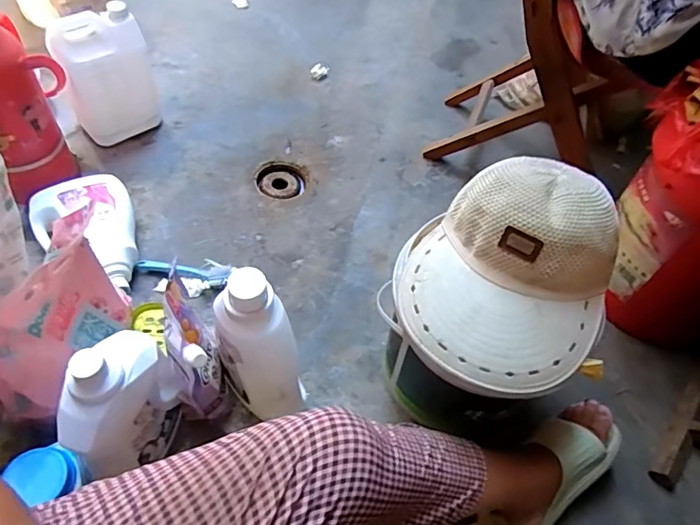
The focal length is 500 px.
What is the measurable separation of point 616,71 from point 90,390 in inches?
37.49

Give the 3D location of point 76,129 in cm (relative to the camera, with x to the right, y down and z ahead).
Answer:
(-61.9, -30.2, 113.6)

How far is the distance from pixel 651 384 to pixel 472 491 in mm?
480

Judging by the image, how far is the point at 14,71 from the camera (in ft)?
2.72

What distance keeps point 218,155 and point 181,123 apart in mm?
145

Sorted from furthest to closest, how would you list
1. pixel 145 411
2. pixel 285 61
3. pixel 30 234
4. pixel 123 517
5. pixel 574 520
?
pixel 285 61
pixel 30 234
pixel 574 520
pixel 145 411
pixel 123 517

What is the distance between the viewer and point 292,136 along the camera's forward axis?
123.6 centimetres

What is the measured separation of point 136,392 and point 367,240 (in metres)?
0.54

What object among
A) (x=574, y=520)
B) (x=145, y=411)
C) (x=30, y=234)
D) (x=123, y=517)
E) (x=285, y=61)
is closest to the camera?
(x=123, y=517)

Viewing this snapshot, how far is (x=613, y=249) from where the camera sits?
0.57 metres

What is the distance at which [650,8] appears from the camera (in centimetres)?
72.3

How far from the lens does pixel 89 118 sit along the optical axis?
113.9 cm

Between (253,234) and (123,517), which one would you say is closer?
(123,517)

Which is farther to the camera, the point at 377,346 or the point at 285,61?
the point at 285,61

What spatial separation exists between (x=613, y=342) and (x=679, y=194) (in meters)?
0.31

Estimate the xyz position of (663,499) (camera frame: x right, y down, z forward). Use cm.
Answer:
(47.1, 35.6, 75.3)

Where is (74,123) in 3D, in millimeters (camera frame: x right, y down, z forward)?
(-622, -315, 1132)

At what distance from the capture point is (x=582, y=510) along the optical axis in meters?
0.73

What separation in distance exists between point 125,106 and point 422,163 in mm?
701

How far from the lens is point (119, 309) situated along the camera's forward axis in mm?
720

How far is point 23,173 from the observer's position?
3.164ft

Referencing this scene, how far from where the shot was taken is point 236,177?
3.718 feet

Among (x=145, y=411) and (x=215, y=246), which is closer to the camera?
(x=145, y=411)
